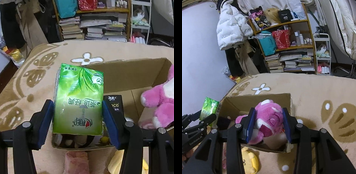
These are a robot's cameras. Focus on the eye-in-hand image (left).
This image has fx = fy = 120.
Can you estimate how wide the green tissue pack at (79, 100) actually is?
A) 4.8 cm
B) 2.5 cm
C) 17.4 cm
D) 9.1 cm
A) 4.8 cm
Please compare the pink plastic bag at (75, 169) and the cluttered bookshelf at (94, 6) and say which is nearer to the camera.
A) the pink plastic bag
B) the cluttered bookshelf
A) the pink plastic bag
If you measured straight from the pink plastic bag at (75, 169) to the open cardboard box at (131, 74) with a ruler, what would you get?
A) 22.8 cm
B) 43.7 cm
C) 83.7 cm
A) 22.8 cm
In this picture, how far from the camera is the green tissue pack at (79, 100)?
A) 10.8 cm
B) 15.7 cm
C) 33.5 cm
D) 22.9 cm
A) 10.8 cm
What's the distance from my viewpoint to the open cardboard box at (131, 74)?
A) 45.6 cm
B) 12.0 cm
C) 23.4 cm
C) 23.4 cm
